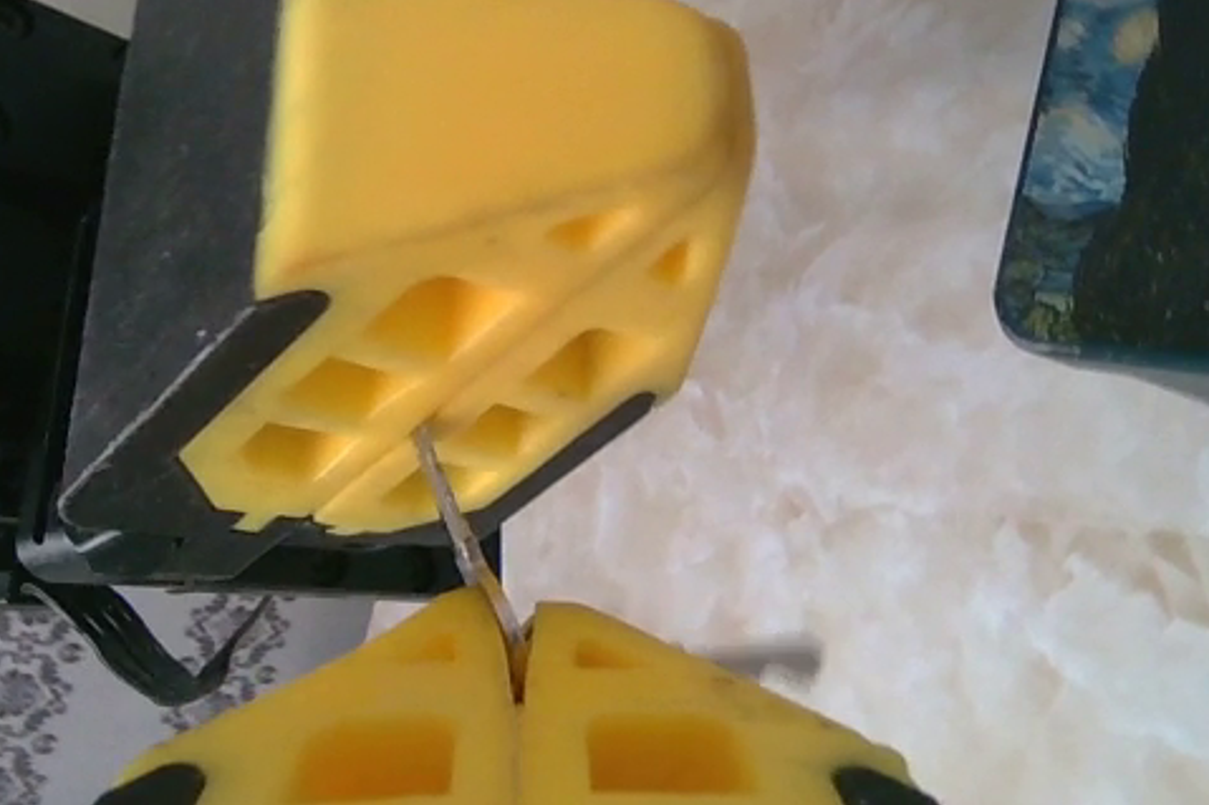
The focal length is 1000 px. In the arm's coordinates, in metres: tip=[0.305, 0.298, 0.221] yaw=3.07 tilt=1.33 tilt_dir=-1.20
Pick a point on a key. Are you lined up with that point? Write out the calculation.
Key: at (468, 536)
Where the gripper would land, going straight down: right of the image
Offset right in the image ~ 0.000 m
Offset up in the image ~ 0.010 m
Image right, in the arm's axes = (cos(yaw), sin(yaw)) = (cos(3.07), sin(3.07)) = (-0.997, 0.072)
Image up, in the arm's axes = (-sin(yaw), cos(yaw)) = (-0.072, -0.997)
Move = offset right * image right + offset up * image up = 0.000 * (-0.997, 0.072) + 0.010 * (-0.072, -0.997) = (-0.001, -0.010) m
Goal = tip + move = (0.305, 0.298) + (-0.001, -0.010) = (0.304, 0.288) m
Distance to move = sqrt((-0.001)**2 + (-0.010)**2) = 0.010 m
Lined up (within 0.02 m)? 0.010 < 0.02, so yes
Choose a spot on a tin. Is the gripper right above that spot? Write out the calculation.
Tin: at (1187, 119)
Where the gripper would land, going straight down: right of the image
Offset right in the image ~ 0.029 m, after correcting for the viewing angle (in raw pixels, the point is left of the landing spot)
Offset up in the image ~ 0.110 m
Image right, in the arm's axes = (cos(yaw), sin(yaw)) = (cos(3.07), sin(3.07)) = (-0.997, 0.072)
Image up, in the arm's axes = (-sin(yaw), cos(yaw)) = (-0.072, -0.997)
Move = offset right * image right + offset up * image up = 0.029 * (-0.997, 0.072) + 0.110 * (-0.072, -0.997) = (-0.037, -0.108) m
Goal = tip + move = (0.305, 0.298) + (-0.037, -0.108) = (0.268, 0.190) m
Distance to move = sqrt((-0.037)**2 + (-0.108)**2) = 0.114 m
Lined up (within 0.02 m)? 0.114 >= 0.02, so no
